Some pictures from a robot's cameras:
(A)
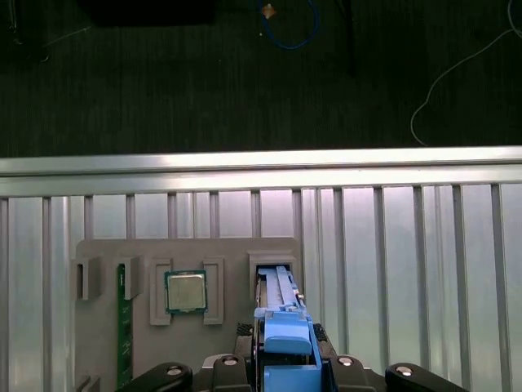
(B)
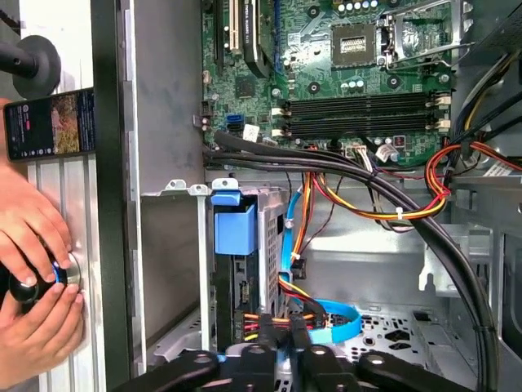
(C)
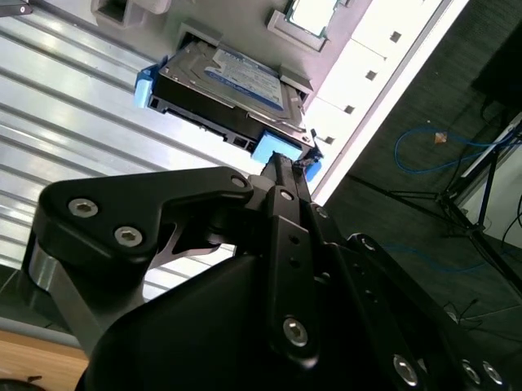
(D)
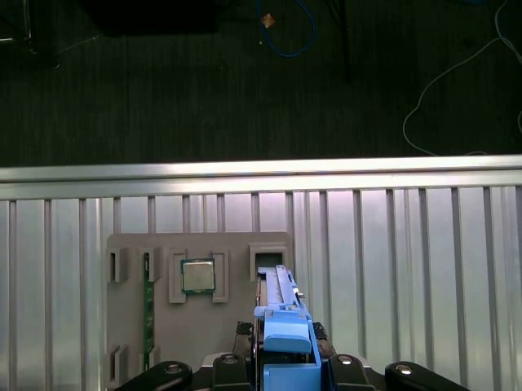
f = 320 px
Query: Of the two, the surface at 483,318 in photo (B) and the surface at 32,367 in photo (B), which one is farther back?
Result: Of the surface at 483,318 in photo (B) and the surface at 32,367 in photo (B), the one sitting further away is the surface at 32,367 in photo (B).
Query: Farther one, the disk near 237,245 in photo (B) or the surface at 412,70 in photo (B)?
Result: Checking the disk near 237,245 in photo (B) against the surface at 412,70 in photo (B), the farther from the camera turns out to be the surface at 412,70 in photo (B).
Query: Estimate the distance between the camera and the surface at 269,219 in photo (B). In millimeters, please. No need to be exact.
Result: The surface at 269,219 in photo (B) has a depth from the camera of 229 mm.
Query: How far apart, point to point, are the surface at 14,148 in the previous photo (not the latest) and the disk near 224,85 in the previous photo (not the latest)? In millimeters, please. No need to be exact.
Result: The actual distance between the surface at 14,148 in the previous photo (not the latest) and the disk near 224,85 in the previous photo (not the latest) is close to 310 mm.
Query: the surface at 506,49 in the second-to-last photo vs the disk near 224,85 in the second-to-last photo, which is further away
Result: When the surface at 506,49 in the second-to-last photo and the disk near 224,85 in the second-to-last photo are compared by camera distance, the farther is the surface at 506,49 in the second-to-last photo.
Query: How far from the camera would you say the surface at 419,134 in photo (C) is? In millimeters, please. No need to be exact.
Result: The range from the camera to the surface at 419,134 in photo (C) is 1205 mm.
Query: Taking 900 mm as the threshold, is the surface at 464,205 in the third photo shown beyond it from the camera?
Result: Yes.
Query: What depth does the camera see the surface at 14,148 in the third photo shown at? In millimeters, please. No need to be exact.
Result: The distance between the camera and the surface at 14,148 in the third photo shown comes out to 369 mm.
